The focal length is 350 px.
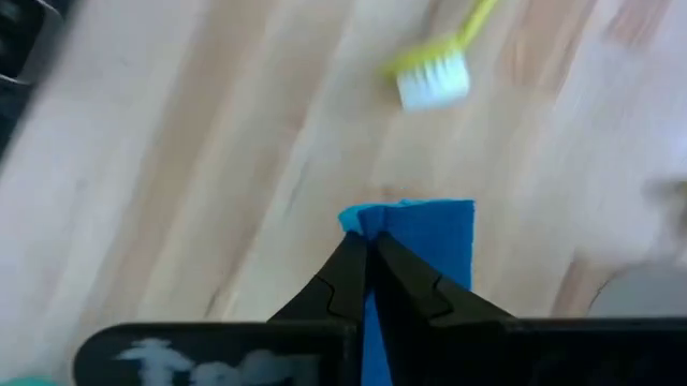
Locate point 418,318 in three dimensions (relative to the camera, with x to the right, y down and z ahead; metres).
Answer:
(0.014, 0.023, 0.064)

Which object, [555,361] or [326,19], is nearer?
[555,361]

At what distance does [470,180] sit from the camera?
20.4 cm

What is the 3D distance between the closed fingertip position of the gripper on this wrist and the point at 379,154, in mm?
100

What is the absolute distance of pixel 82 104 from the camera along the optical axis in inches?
7.52

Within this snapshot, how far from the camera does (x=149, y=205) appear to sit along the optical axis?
7.56 inches

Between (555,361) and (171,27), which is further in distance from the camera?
(171,27)

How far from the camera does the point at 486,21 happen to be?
0.207m

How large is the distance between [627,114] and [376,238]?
0.207m

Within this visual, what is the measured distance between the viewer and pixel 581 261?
207mm

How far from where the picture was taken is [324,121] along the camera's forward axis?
0.199 meters

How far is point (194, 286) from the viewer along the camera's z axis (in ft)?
0.632

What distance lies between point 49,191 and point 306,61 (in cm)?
15.7

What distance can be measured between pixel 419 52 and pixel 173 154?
0.462 ft

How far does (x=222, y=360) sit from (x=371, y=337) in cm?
8.3

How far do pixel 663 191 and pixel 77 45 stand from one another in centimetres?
35.1

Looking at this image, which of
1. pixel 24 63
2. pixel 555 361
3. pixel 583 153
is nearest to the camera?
pixel 555 361

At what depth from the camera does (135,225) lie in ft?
0.628

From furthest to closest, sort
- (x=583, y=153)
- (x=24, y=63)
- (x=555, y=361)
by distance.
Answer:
(x=583, y=153) > (x=24, y=63) > (x=555, y=361)

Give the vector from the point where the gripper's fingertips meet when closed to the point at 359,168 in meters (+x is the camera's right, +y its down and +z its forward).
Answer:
(0.000, -0.031, 0.091)

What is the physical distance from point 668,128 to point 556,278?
0.380 feet

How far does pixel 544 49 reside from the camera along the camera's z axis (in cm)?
20.9

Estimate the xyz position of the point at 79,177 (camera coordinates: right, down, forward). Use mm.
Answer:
(-143, -7, 190)

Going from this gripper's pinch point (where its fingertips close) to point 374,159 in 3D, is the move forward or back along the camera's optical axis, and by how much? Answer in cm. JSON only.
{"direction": "forward", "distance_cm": 9.2}

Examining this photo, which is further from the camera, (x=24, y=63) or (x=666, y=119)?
(x=666, y=119)

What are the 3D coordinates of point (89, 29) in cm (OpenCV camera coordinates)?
(-13.9, -8.9, 19.2)

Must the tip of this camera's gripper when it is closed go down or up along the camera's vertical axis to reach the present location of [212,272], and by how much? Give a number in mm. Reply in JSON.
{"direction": "down", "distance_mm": 27}
